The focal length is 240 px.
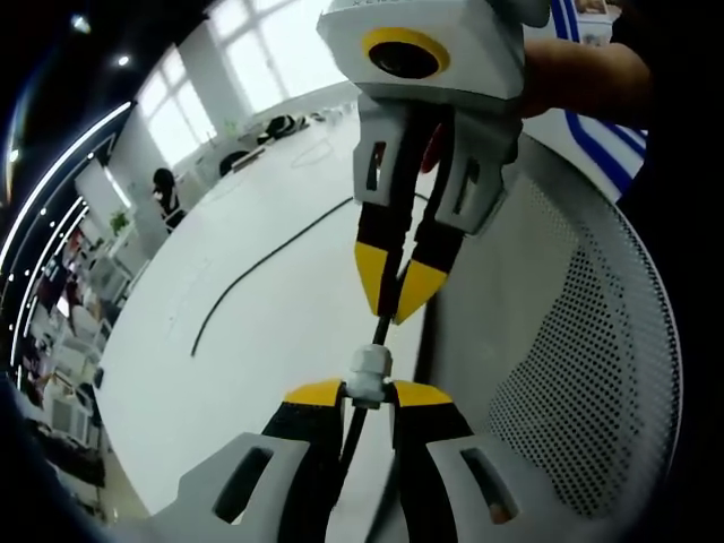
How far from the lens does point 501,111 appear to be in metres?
0.069

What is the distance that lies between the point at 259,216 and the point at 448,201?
0.639 meters

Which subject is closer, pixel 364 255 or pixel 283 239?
pixel 364 255

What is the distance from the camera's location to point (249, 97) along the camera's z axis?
1.841m

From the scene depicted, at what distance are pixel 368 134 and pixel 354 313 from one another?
26.7 centimetres

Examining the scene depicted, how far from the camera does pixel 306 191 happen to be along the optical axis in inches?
25.08

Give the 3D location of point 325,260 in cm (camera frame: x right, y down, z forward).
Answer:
(-7.3, -2.4, 42.9)

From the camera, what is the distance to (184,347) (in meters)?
0.387

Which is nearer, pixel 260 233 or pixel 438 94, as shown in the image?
pixel 438 94

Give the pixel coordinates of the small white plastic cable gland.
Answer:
(369,370)

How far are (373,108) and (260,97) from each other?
8.920 feet

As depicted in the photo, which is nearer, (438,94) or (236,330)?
(438,94)

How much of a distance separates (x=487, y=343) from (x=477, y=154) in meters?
0.239

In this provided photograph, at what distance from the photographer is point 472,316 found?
0.284 metres

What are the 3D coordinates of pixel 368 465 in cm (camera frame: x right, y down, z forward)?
(0.3, 21.5, 20.5)

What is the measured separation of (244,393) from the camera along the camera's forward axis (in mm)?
298

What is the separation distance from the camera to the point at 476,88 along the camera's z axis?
60mm

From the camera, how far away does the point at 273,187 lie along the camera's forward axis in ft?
2.433
